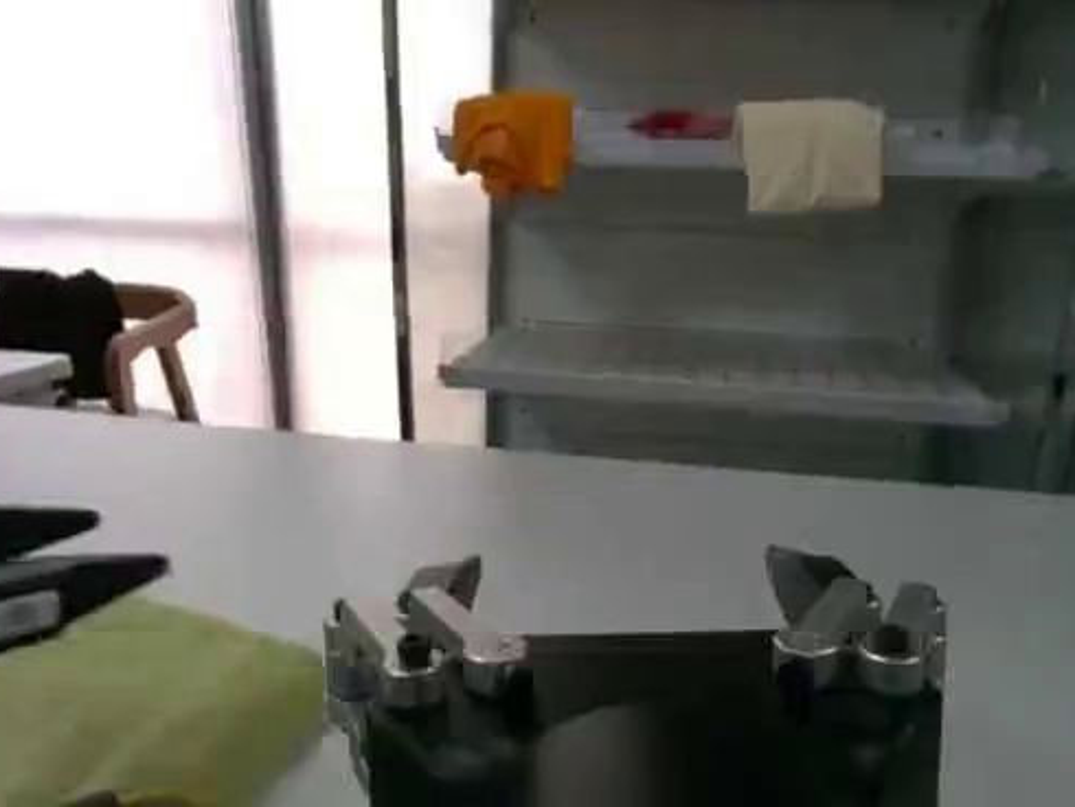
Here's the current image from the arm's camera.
The distance of the orange cloth at 512,128 from the metal shelving at 606,362 is about forty centimetres.
The width of the orange cloth at 512,128 is eighteen centimetres.
The fabric at 810,141 measures nineteen centimetres across.
The distance between the lens and the green cloth at 161,702 is thirty-two centimetres.
